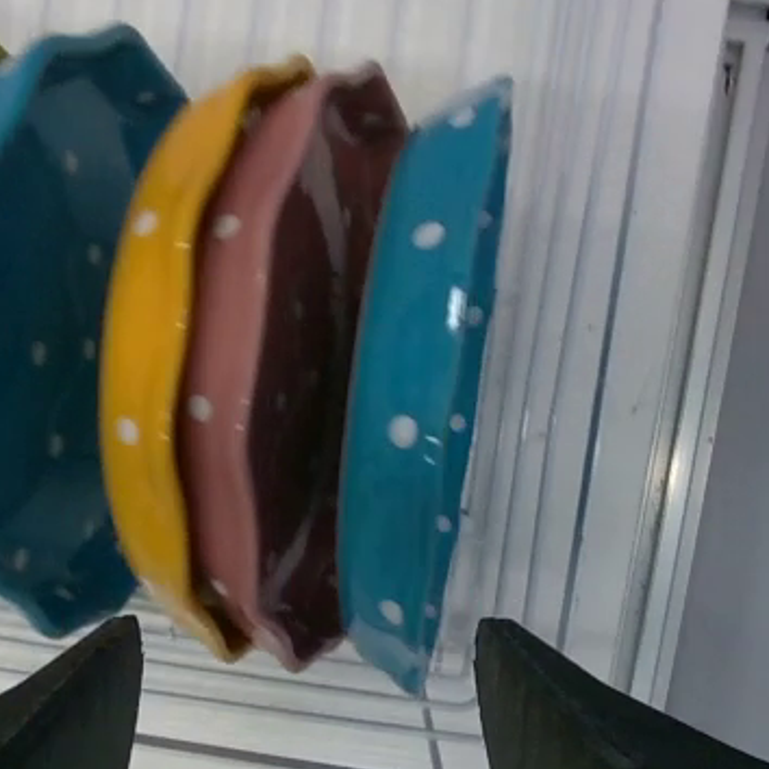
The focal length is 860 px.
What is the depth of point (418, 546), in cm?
21.6
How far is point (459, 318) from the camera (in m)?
0.199
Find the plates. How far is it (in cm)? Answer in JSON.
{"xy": [77, 346], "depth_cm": 27.9}
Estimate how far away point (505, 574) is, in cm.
39.6
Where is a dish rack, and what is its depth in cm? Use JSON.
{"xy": [591, 303], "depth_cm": 38.6}
